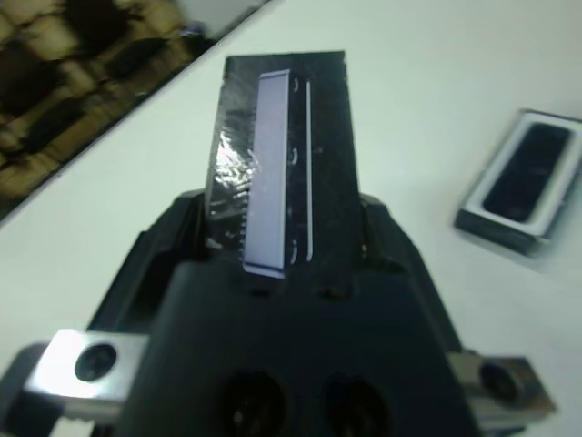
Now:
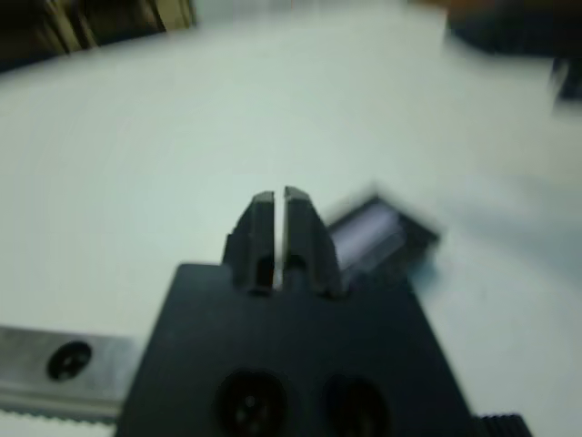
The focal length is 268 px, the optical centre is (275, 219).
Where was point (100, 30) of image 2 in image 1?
[93, 55]
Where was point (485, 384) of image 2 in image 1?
out of view
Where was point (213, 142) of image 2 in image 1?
hidden
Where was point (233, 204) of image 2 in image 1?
[375, 160]
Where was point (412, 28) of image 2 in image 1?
out of view
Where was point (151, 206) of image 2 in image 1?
hidden
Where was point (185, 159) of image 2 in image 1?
hidden
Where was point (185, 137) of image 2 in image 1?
hidden
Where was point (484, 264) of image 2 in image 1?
out of view
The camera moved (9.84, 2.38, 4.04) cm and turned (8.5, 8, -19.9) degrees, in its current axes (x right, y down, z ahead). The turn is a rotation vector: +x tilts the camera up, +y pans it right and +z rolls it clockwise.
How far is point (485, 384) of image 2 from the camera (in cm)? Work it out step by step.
Match in image 1: out of view, so can't triangulate
Depth by eye ≈ 13.0 cm
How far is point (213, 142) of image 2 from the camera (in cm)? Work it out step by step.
Match in image 1: hidden, so can't triangulate
Depth by eye ≈ 28.4 cm
